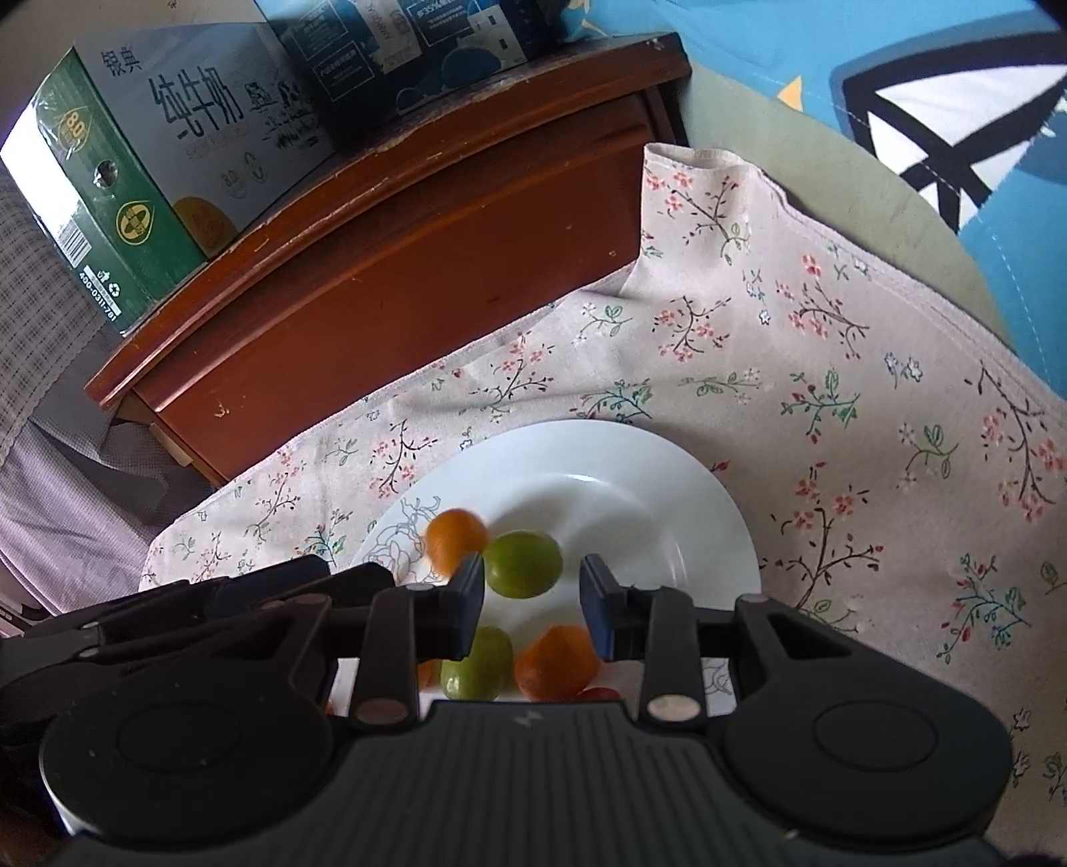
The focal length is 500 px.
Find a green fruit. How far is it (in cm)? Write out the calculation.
Location: (524, 564)
Endpoints: (522, 531), (522, 598)
Span in pixels = 598 - 531 = 67 px
Physical span ≈ 2.9 cm
Depth = focal length × physical span / span in pixels = 500 × 2.9 / 67 = 21.6 cm
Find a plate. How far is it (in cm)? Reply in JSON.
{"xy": [609, 489], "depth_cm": 23.5}
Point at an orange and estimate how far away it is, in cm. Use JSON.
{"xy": [557, 666], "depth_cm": 16.5}
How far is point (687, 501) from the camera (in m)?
0.207
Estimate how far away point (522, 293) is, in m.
0.331
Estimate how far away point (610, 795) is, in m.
0.043
